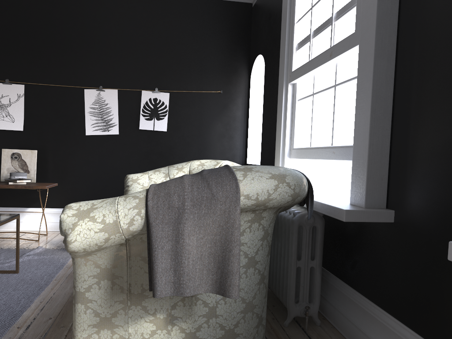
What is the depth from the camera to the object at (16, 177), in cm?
502.9
